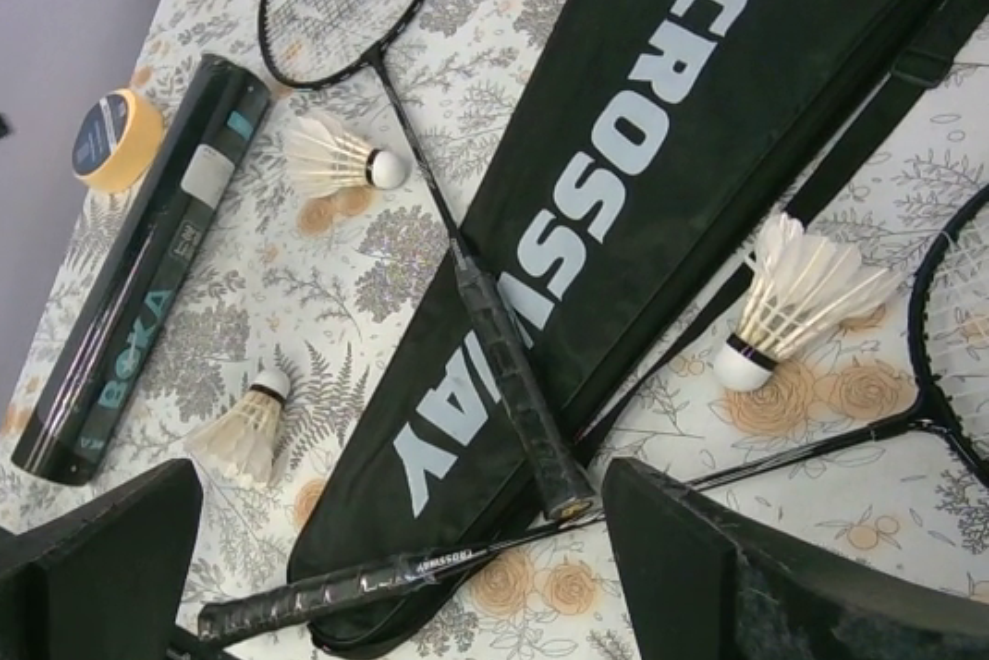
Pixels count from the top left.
Relative to the white shuttlecock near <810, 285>, is the camera's pointing error a rightward one?
a. no
b. yes
=> a
Suppose the lens faces south horizontally: is the bag near <699, 71> more to the west or east of the image centre?
a. west
b. east
=> a
If I pad the canvas so the white shuttlecock ends up centred, which side needs no padding, left or right?
a. right
b. left
=> b
